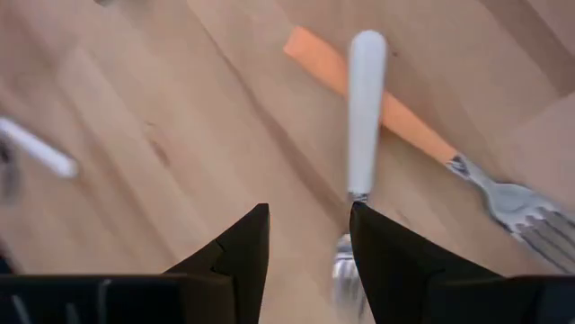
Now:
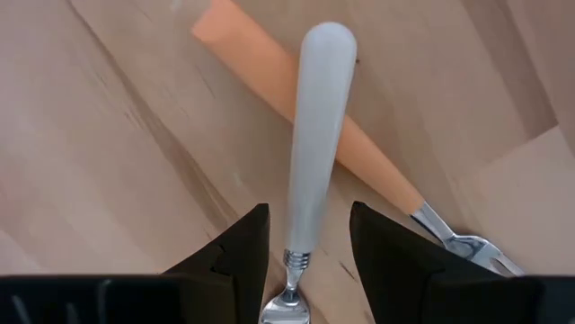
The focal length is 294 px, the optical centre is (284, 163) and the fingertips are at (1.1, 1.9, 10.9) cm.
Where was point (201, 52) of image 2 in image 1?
[290, 63]
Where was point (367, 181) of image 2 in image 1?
[411, 141]
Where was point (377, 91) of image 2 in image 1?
[416, 75]
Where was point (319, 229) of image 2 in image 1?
[372, 174]
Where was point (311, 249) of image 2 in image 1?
[368, 190]
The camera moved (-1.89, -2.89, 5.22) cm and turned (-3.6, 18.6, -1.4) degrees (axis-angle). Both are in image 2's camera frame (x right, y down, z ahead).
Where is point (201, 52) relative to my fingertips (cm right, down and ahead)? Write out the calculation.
Same point in image 1: (290, 63)
Lens distortion: small
Corrected for the turn = (290, 63) rotated by (3.6, -18.6, 1.4) degrees = (194, 35)
Disparity in y = 35 - 52 = -17 px
Pixels from centre = 35 - 163 = -128 px
Depth = (focal length * move down - pixels from centre * move ahead) / disparity = (294 * (-2.89) - (-128) * 5.22) / (-17) = (-849.66 - (-668.16)) / (-17) = -181.5 / (-17) = 10.7 cm
Right of the camera = (x - centre x) * depth / focal length = (201 - 284) * 10.7 / 294 = -3.0 cm
Down from the camera = (y - centre y) * depth / focal length = (52 - 163) * 10.7 / 294 = -4.0 cm
From the fingertips = (right, down, depth) - fingertips = (-3.0, -4.0, 10.7) - (1.1, 1.9, 10.9) = (-4.1, -5.9, -0.2) cm
Between the fingers? no
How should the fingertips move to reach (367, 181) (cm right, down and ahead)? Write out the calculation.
Same point in image 1: (411, 141)
Lens distortion: small
Corrected for the turn = (411, 141) rotated by (3.6, -18.6, 1.4) degrees = (310, 126)
Disparity in x = 310 - 367 = -57 px
Pixels from centre = 310 - 284 = 26 px
Depth = (focal length * move right - pixels from centre * move ahead) / disparity = (294 * (-1.89) - 26 * 5.22) / (-57) = (-555.66 - 135.72) / (-57) = -691.38 / (-57) = 12.1 cm
Right of the camera = (x - centre x) * depth / focal length = (367 - 284) * 12.1 / 294 = 3.4 cm
Down from the camera = (y - centre y) * depth / focal length = (181 - 163) * 12.1 / 294 = 0.7 cm
From the fingertips = (right, down, depth) - fingertips = (3.4, 0.7, 12.1) - (1.1, 1.9, 10.9) = (2.3, -1.2, 1.2) cm
Between the fingers? no
